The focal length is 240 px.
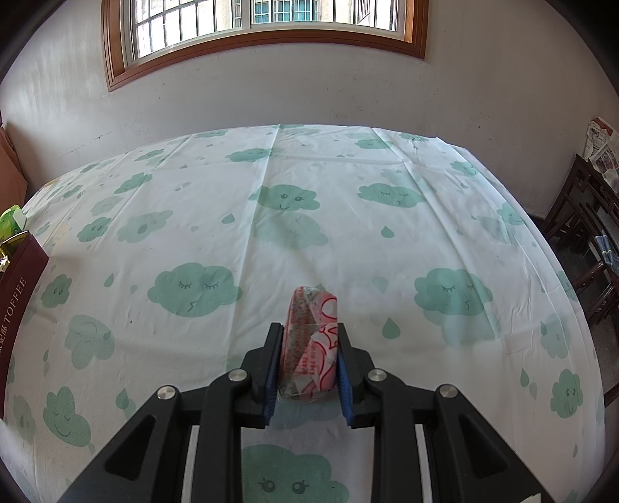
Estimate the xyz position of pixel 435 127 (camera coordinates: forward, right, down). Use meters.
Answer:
(0.876, 0.631, -0.677)

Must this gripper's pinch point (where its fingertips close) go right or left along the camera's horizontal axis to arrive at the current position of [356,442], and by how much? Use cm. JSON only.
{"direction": "right", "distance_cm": 2.4}

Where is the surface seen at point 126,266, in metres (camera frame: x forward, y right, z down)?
(0.163, -0.154, -0.001)

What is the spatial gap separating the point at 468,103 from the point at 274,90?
36.50 inches

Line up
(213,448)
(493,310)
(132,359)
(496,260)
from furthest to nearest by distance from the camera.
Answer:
1. (496,260)
2. (493,310)
3. (132,359)
4. (213,448)

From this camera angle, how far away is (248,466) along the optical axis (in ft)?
0.271

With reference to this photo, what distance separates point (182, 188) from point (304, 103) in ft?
2.920

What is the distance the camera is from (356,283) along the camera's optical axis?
15.4cm

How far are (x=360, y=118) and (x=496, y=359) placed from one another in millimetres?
1081

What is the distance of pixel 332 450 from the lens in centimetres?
8.9

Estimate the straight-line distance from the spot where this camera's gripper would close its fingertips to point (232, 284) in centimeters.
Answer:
6.0

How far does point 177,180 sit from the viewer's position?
0.254 metres

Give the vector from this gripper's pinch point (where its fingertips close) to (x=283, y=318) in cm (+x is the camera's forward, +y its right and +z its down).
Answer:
(0.9, -1.4, -0.7)

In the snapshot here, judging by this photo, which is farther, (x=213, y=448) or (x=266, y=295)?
(x=266, y=295)

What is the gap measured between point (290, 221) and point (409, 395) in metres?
0.160

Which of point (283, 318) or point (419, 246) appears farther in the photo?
point (419, 246)

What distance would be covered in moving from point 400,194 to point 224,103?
3.340ft

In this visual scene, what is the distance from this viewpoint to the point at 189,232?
7.42 inches

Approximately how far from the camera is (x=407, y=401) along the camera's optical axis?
0.202ft

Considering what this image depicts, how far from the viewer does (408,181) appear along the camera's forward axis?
247mm

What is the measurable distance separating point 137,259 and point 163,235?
33 mm

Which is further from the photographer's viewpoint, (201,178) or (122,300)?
(201,178)

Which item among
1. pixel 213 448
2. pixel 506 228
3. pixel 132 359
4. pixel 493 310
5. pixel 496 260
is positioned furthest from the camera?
pixel 506 228

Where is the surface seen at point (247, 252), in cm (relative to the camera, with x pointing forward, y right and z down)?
(17.2, -4.2, -1.1)

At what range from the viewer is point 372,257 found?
0.170 m

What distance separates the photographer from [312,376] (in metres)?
0.087

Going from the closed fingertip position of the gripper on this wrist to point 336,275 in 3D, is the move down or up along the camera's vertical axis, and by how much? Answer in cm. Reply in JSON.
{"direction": "up", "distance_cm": 3.1}
